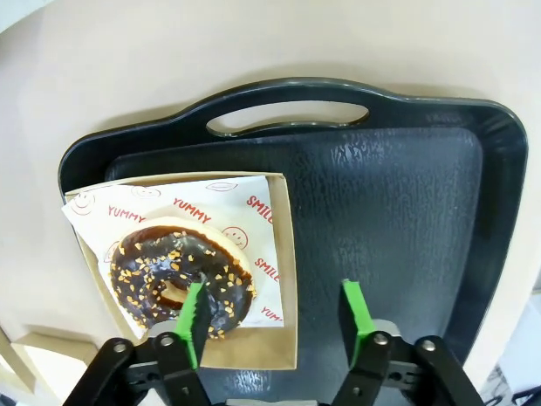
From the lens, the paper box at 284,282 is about 181mm away.
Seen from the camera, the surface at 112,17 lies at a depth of 149mm.
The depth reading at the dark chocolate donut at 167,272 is 172mm.
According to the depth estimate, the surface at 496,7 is 131mm from the camera.
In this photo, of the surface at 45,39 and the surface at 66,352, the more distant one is the surface at 66,352.
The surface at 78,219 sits 163mm from the camera.
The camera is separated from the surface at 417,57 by 152mm.
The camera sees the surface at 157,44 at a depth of 156mm.
